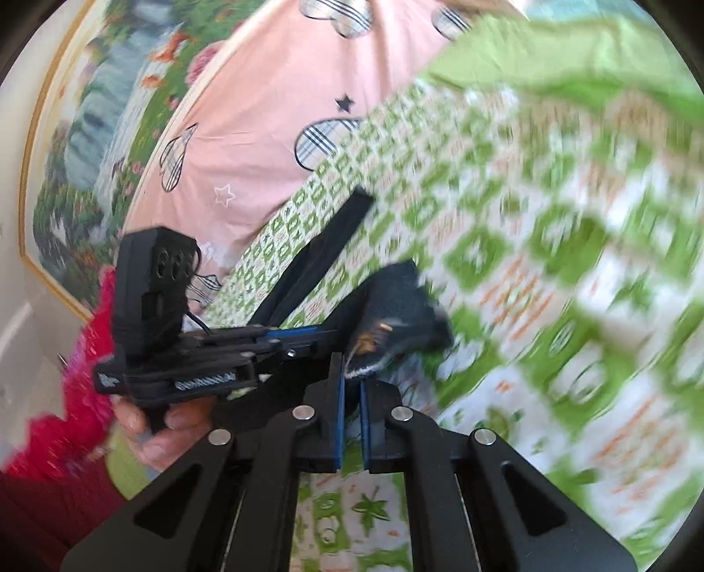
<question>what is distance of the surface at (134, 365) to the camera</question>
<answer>11.2 cm</answer>
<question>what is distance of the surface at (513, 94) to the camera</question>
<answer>19.8 cm</answer>
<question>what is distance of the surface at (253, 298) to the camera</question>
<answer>54.1 cm</answer>
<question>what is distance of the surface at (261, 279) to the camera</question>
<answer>55.1 cm</answer>
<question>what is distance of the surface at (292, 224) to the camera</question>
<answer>55.6 cm</answer>
